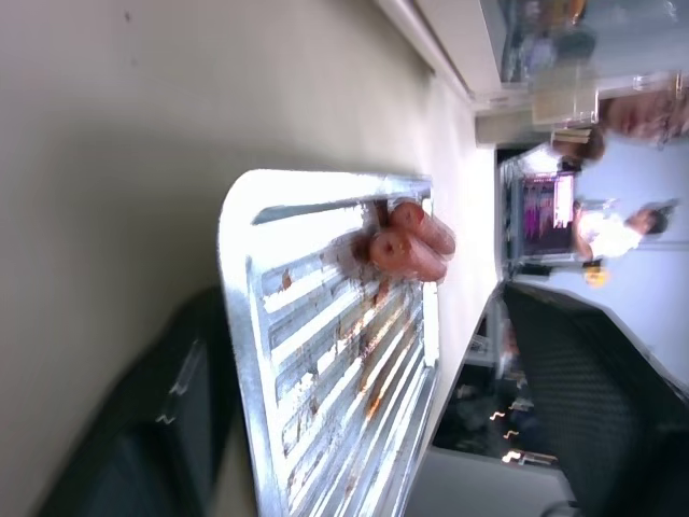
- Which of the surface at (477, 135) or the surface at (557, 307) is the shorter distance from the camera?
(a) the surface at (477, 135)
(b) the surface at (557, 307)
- (b) the surface at (557, 307)
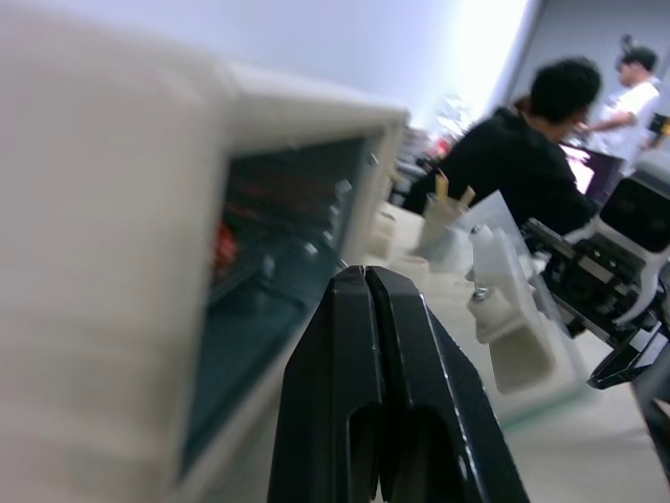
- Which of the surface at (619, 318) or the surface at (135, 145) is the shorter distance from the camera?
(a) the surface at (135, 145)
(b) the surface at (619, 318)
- (a) the surface at (135, 145)
